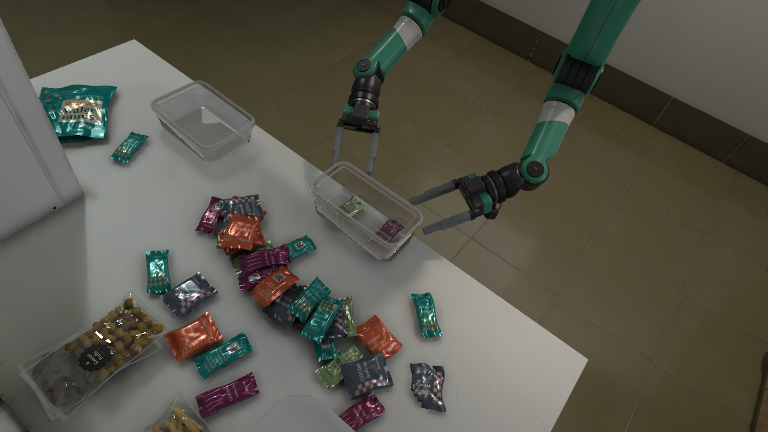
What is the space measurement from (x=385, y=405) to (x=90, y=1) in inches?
114.99

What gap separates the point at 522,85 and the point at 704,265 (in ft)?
4.34

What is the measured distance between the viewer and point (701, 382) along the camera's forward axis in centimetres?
178.6

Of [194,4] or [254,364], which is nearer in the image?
[254,364]

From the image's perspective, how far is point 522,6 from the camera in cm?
284.2

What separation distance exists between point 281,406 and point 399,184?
1611 millimetres

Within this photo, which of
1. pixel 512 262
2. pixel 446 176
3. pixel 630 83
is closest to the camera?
pixel 512 262

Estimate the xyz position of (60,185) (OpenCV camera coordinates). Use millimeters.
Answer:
(-619, -58, 945)

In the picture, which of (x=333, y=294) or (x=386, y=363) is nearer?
(x=386, y=363)

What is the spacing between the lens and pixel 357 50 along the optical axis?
9.213 feet

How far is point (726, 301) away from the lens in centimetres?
204.1

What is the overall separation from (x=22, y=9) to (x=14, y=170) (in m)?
2.37

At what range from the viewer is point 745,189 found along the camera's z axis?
2.52m

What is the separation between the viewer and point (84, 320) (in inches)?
33.02

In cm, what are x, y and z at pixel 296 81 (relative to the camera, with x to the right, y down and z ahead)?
(-45.1, -69.4, 254.8)

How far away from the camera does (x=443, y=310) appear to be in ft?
3.13

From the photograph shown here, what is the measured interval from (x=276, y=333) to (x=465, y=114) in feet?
6.42

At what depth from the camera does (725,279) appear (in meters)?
2.12

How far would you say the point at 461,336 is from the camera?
0.92 m

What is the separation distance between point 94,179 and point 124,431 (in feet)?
1.76

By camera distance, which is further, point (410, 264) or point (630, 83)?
point (630, 83)

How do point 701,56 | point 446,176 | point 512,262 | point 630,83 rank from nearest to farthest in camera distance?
point 512,262
point 446,176
point 701,56
point 630,83

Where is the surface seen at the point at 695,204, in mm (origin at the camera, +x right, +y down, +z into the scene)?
(1510, -56, 2395)
